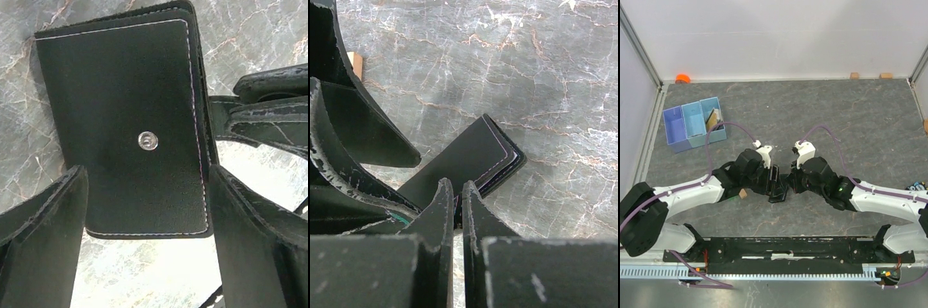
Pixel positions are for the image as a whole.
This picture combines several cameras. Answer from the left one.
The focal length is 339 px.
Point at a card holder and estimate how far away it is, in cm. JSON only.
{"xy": [127, 98], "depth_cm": 14.1}
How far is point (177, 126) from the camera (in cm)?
13.9
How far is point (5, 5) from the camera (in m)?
0.15
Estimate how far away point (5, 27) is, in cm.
15.4
